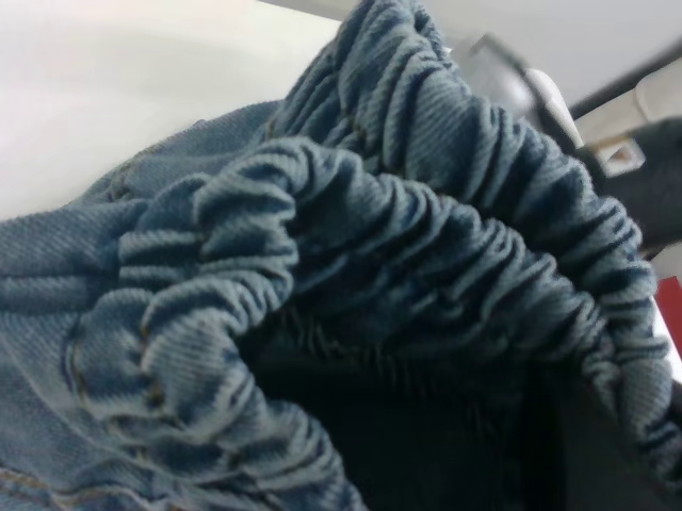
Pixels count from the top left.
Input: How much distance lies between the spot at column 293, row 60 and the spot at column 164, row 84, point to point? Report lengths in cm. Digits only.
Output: 13.1
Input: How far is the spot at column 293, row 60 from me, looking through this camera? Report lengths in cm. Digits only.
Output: 52.3
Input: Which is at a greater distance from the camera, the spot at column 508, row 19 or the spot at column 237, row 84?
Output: spot at column 508, row 19
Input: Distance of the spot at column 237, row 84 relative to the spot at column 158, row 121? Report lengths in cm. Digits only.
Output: 8.2
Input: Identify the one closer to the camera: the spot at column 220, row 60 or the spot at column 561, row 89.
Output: spot at column 220, row 60
